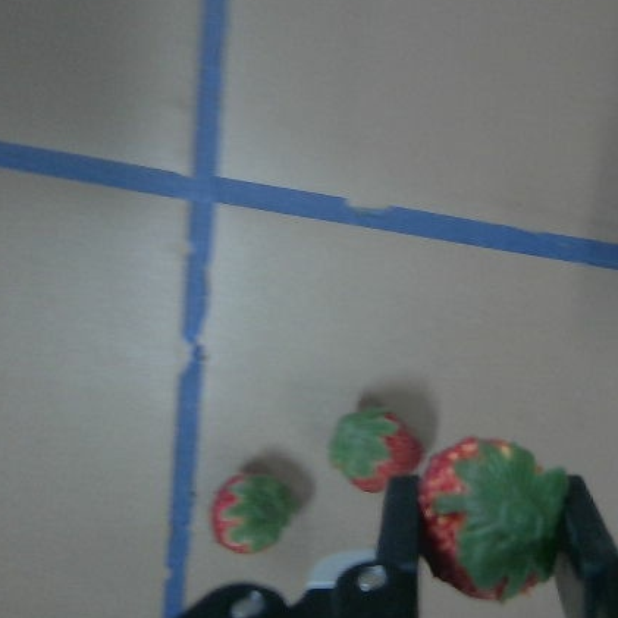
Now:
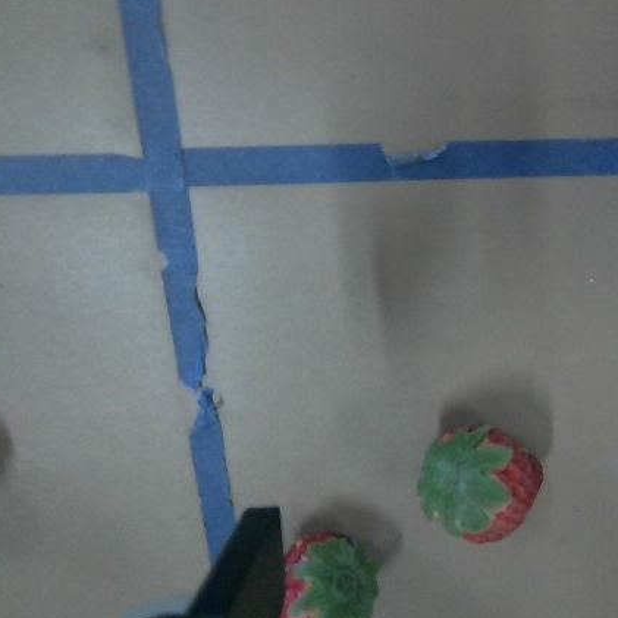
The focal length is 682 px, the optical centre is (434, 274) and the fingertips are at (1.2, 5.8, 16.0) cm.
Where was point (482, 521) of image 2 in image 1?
[367, 470]
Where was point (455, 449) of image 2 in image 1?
[360, 417]
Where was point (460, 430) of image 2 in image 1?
[368, 407]
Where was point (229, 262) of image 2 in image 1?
[232, 258]
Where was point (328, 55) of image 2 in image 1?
[321, 135]
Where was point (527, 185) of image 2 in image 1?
[438, 245]
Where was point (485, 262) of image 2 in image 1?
[404, 292]
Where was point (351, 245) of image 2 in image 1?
[316, 263]
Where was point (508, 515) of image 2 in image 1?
[386, 470]
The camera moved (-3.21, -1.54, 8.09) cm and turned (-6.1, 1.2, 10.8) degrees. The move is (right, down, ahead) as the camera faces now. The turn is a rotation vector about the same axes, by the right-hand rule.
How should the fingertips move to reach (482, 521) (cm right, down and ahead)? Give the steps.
Same point in image 1: (367, 470)
Lens distortion: small
With the camera's turn undone = (367, 470) rotated by (6.1, -1.2, -10.8) degrees = (385, 404)
Disparity in y = 404 - 521 = -117 px
Pixels from centre = 404 - 274 = 130 px
Depth = (focal length * move down - pixels from centre * move ahead) / disparity = (682 * (-1.54) - 130 * 8.09) / (-117) = (-1050.28 - 1051.7) / (-117) = -2101.98 / (-117) = 18.0 cm
Right of the camera = (x - centre x) * depth / focal length = (482 - 434) * 18.0 / 682 = 1.3 cm
Down from the camera = (y - centre y) * depth / focal length = (521 - 274) * 18.0 / 682 = 6.5 cm
Offset = (right, down, depth) - fingertips = (1.3, 6.5, 18.0) - (1.2, 5.8, 16.0) = (0.1, 0.7, 2.0) cm
Between the fingers? no
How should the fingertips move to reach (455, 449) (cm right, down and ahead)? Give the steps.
Same point in image 1: (360, 417)
Lens distortion: small
With the camera's turn undone = (360, 417) rotated by (6.1, -1.2, -10.8) degrees = (368, 356)
Disparity in y = 356 - 449 = -93 px
Pixels from centre = 356 - 274 = 82 px
Depth = (focal length * move down - pixels from centre * move ahead) / disparity = (682 * (-1.54) - 82 * 8.09) / (-93) = (-1050.28 - 663.38) / (-93) = -1713.66 / (-93) = 18.4 cm
Right of the camera = (x - centre x) * depth / focal length = (455 - 434) * 18.4 / 682 = 0.6 cm
Down from the camera = (y - centre y) * depth / focal length = (449 - 274) * 18.4 / 682 = 4.7 cm
Offset = (right, down, depth) - fingertips = (0.6, 4.7, 18.4) - (1.2, 5.8, 16.0) = (-0.6, -1.1, 2.4) cm
Between the fingers? no
